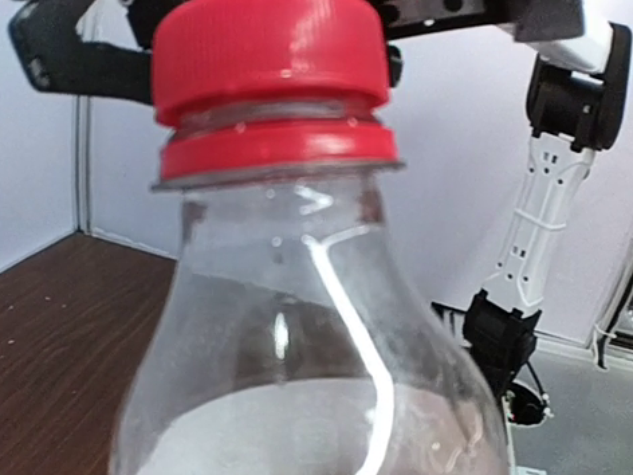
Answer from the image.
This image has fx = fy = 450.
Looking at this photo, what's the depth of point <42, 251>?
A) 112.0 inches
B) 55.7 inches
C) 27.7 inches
C
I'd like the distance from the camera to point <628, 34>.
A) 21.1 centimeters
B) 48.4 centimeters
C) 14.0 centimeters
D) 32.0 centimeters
D
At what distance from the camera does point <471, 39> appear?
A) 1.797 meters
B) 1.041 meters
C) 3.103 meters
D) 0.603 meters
D
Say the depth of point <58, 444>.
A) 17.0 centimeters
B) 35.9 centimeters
B
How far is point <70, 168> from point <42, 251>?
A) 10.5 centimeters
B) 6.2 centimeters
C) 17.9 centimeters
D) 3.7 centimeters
C
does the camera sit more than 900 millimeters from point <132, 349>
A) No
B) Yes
A
